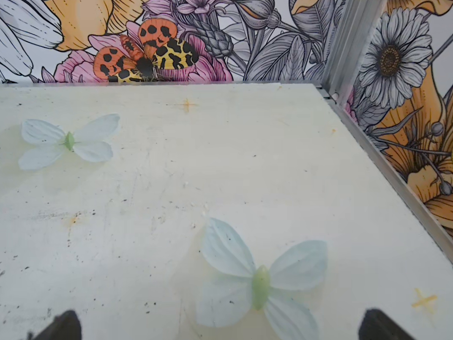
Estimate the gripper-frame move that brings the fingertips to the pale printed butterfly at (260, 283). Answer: 2.7cm right / 8.6cm down / 8.8cm forward
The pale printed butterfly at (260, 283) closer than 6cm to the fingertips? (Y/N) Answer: N
